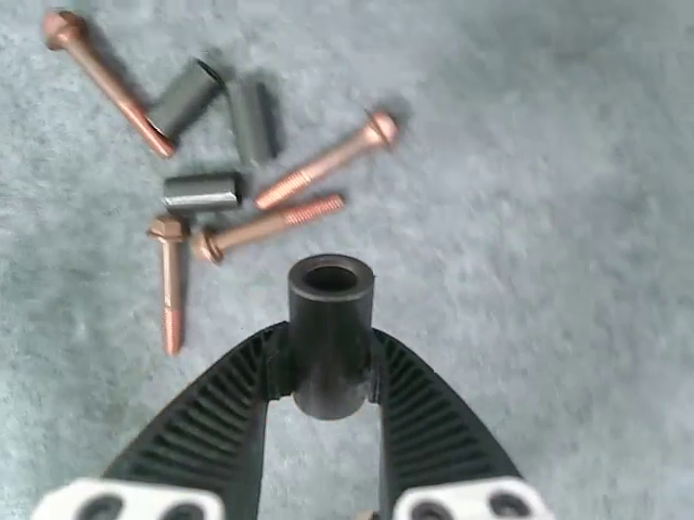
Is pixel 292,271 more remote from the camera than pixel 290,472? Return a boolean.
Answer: False
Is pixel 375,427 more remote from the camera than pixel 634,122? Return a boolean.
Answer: True
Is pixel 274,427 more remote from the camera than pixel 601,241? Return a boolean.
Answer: True
